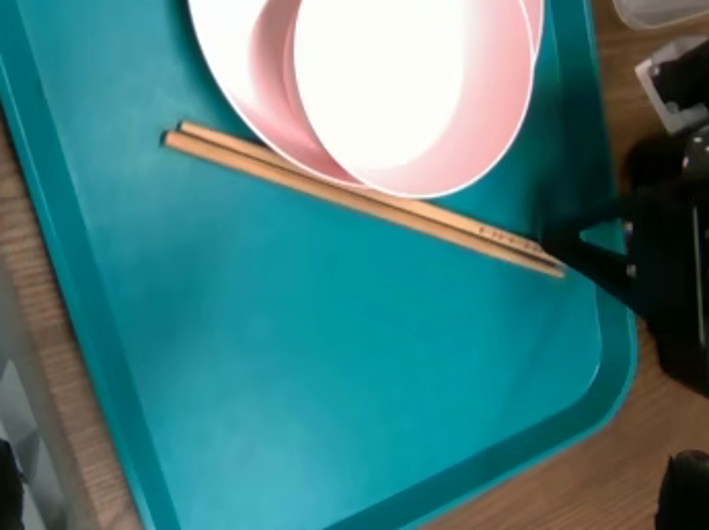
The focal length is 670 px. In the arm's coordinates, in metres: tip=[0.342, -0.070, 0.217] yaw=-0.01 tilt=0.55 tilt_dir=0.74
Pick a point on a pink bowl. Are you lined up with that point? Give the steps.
Pink bowl: at (412, 56)
Where the gripper would land: (137, 271)
Gap right in the picture ≈ 0.134 m
Gap up in the picture ≈ 0.104 m
Picture right, in the arm's axes = (cos(yaw), sin(yaw)) = (cos(-0.01), sin(-0.01)) = (1.000, -0.010)
Picture up, in the arm's axes = (-sin(yaw), cos(yaw)) = (0.010, 1.000)
Move = gap right × picture right + gap up × picture up = 0.134 × (1.000, -0.010) + 0.104 × (0.010, 1.000) = (0.135, 0.103) m
Goal = tip + move = (0.342, -0.070) + (0.135, 0.103) = (0.477, 0.033) m
Length of the move = √(0.135² + 0.103²) = 0.170 m
Lined up (within 0.02 m)? 0.170 ≥ 0.02, so no
